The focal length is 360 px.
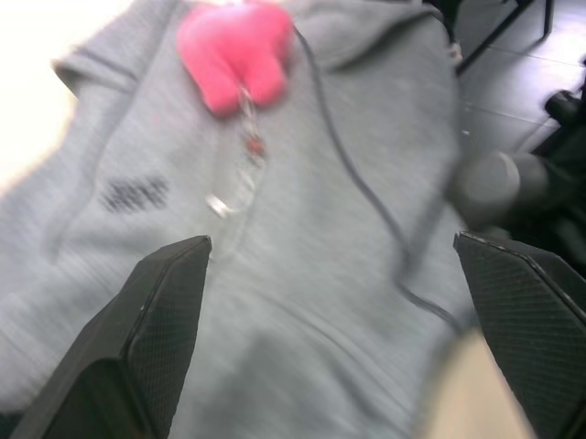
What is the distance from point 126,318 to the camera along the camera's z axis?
63 mm

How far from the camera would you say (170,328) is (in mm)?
72

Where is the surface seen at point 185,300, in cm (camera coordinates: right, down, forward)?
(-2.4, 1.8, 8.1)

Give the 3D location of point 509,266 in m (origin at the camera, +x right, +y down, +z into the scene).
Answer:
(0.047, 0.010, 0.078)

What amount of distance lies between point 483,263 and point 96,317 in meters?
0.09

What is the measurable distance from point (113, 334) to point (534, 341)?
7.8 centimetres

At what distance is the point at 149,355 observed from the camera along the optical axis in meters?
0.06

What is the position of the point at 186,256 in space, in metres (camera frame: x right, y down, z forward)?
(-0.025, 0.008, 0.084)

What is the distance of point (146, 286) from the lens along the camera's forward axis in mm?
70

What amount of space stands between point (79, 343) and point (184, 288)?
0.02m

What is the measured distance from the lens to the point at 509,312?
0.08 metres

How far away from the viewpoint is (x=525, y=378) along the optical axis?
72mm

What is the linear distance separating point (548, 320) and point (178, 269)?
7.4cm

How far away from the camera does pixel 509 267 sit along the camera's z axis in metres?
0.08

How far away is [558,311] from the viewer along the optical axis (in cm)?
6.4

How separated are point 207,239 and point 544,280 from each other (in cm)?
8.1

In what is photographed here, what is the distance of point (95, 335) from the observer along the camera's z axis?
61mm

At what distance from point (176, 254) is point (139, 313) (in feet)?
0.07
